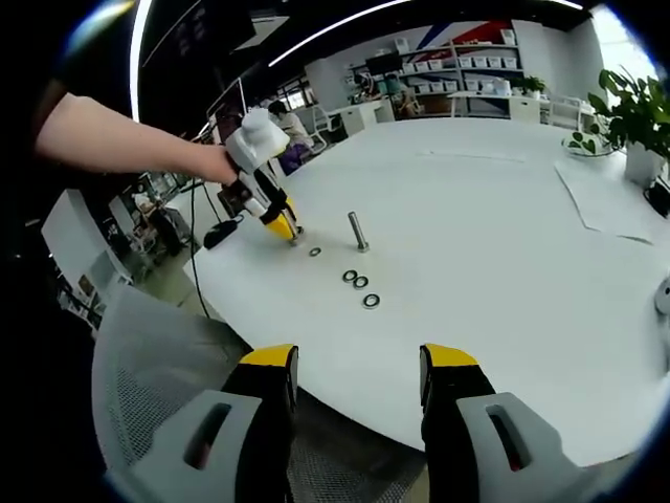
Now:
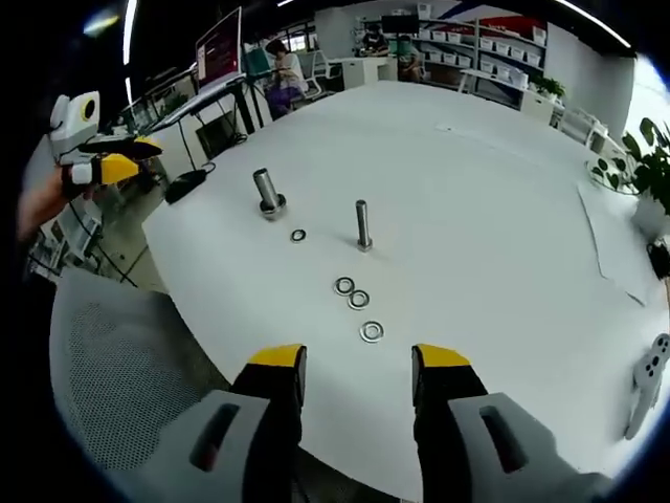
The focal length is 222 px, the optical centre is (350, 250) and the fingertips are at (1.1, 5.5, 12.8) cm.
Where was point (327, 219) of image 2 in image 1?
[336, 236]
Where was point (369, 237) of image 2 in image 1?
[364, 240]
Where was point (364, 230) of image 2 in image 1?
[359, 234]
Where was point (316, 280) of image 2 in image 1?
[328, 282]
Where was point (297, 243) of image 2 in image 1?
[314, 257]
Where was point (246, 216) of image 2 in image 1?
[272, 246]
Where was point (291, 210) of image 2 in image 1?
[308, 235]
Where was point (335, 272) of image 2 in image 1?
[342, 270]
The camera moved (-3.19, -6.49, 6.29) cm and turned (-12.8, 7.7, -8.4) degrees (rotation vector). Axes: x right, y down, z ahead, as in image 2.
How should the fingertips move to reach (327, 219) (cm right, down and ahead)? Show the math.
Same point in image 1: (336, 236)
Lens distortion: small
With the camera's turn undone = (336, 236) rotated by (12.8, -7.7, 8.4) degrees = (310, 180)
Parallax in y = 180 − 219 = -39 px
Pixels from centre = 180 − 250 = -70 px
Depth = (focal length × move down − pixels from centre × move ahead) / parallax = (222 × (-6.49) − (-70) × 6.29) / (-39) = (-1440.78 − (-440.3)) / (-39) = -1000.48 / (-39) = 25.7 cm
Right of the camera = (x − centre x) × depth / focal length = (327 − 350) × 25.7 / 222 = -2.7 cm
Down from the camera = (y − centre y) × depth / focal length = (219 − 250) × 25.7 / 222 = -3.6 cm
From the fingertips = (right, down, depth) − fingertips = (-2.7, -3.6, 25.7) − (1.1, 5.5, 12.8) = (-3.8, -9.1, 12.9) cm
Between the fingers? no
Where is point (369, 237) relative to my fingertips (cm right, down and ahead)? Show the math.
Same point in image 1: (364, 240)
Lens distortion: small
With the camera's turn undone = (364, 240) rotated by (12.8, -7.7, 8.4) degrees = (339, 189)
Parallax in y = 189 − 237 = -48 px
Pixels from centre = 189 − 250 = -61 px
Depth = (focal length × move down − pixels from centre × move ahead) / parallax = (222 × (-6.49) − (-61) × 6.29) / (-48) = (-1440.78 − (-383.69)) / (-48) = -1057.09 / (-48) = 22.0 cm
Right of the camera = (x − centre x) × depth / focal length = (369 − 350) × 22.0 / 222 = 1.9 cm
Down from the camera = (y − centre y) × depth / focal length = (237 − 250) × 22.0 / 222 = -1.3 cm
From the fingertips = (right, down, depth) − fingertips = (1.9, -1.3, 22.0) − (1.1, 5.5, 12.8) = (0.8, -6.8, 9.2) cm
Between the fingers? no
